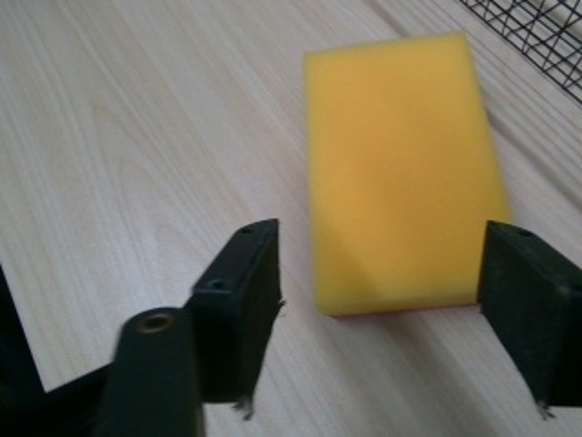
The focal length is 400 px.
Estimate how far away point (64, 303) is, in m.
0.172
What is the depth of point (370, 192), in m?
0.142
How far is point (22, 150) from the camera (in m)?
0.205
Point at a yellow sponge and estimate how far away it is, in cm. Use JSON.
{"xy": [408, 193], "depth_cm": 14.0}
